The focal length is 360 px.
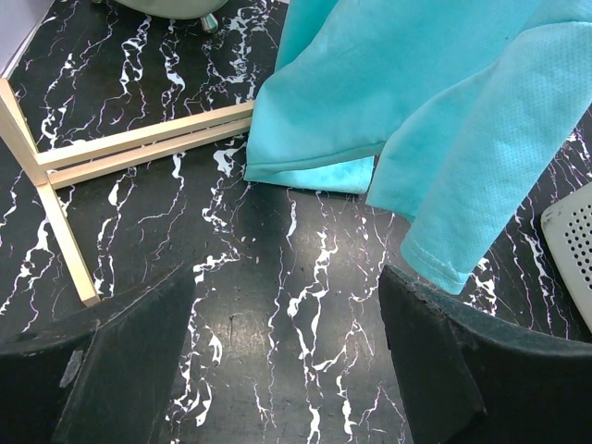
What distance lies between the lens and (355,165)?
0.460 m

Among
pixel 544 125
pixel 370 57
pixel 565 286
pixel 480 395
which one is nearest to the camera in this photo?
pixel 480 395

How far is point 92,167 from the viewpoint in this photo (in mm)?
373

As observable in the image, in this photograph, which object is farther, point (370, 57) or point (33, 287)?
point (33, 287)

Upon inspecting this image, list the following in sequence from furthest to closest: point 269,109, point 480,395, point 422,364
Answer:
point 269,109
point 422,364
point 480,395

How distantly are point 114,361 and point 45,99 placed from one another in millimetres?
446

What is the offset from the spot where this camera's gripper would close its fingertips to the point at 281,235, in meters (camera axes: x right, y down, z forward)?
(-0.007, -0.006, 0.266)

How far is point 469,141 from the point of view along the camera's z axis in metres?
0.175

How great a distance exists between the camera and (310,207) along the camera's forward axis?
0.442 meters

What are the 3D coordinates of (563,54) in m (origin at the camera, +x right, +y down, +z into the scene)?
(0.106, -0.066, 0.139)

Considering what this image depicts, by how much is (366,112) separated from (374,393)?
0.273 m

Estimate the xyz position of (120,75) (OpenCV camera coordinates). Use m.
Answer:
(-0.214, -0.189, 0.455)

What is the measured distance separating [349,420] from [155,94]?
434 millimetres

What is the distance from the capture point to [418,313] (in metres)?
0.101

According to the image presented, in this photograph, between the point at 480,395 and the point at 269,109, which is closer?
the point at 480,395

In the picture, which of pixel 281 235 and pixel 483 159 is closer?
pixel 483 159

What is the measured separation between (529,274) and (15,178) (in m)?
0.626

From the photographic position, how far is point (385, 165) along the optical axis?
255mm

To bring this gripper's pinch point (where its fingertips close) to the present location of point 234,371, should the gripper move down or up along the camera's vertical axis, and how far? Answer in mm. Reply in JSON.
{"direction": "down", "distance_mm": 119}

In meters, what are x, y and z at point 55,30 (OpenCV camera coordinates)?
(-0.302, -0.250, 0.460)

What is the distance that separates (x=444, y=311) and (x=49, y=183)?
380 mm

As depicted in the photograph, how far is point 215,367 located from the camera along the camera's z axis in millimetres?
337

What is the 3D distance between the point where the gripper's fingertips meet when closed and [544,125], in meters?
0.127

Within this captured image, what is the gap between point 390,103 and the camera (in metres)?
0.289

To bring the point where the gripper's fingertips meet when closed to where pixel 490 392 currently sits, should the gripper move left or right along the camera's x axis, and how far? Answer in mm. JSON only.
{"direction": "right", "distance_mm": 38}

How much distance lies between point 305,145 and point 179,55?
0.852ft

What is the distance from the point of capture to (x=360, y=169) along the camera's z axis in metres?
0.458
